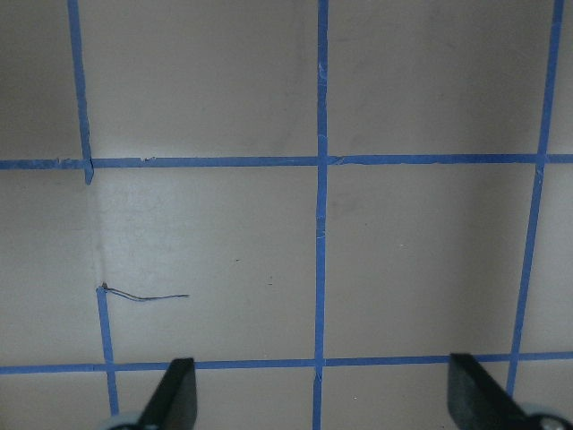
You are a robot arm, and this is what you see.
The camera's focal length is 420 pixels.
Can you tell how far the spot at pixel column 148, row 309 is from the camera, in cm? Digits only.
47.6
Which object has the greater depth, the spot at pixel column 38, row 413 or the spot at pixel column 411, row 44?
spot at pixel column 38, row 413
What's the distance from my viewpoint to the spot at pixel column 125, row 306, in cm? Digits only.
47.5
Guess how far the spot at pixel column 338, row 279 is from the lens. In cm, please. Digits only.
47.7
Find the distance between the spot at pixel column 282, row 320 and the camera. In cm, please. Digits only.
48.6
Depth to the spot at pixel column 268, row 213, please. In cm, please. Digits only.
45.6
